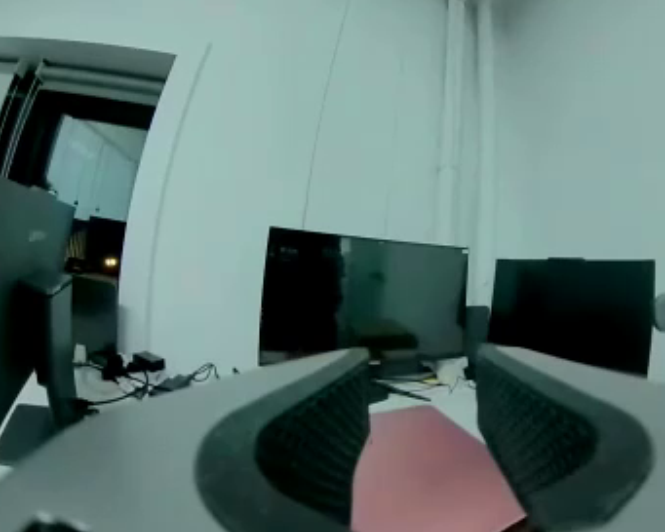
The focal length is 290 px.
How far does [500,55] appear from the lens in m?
1.195

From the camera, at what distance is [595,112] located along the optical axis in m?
0.767

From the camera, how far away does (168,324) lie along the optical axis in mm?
941

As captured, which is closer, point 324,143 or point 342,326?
point 342,326

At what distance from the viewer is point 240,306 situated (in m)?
0.990

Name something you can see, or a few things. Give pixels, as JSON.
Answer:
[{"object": "far-off desk mat", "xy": [430, 492]}]

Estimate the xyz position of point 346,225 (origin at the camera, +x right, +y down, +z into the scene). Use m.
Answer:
(0.046, -0.145, 1.056)

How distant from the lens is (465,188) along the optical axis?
1144 mm

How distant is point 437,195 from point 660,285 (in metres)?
0.887

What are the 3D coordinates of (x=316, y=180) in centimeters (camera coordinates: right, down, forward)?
(-6.3, -29.8, 102.7)

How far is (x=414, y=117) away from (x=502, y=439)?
4.126 feet

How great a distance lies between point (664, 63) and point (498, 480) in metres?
1.443

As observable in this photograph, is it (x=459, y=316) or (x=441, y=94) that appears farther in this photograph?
(x=441, y=94)

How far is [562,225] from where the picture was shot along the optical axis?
951mm

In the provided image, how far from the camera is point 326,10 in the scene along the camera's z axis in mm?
991

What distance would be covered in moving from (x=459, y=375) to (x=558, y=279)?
1.450ft

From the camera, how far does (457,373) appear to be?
34.71 inches
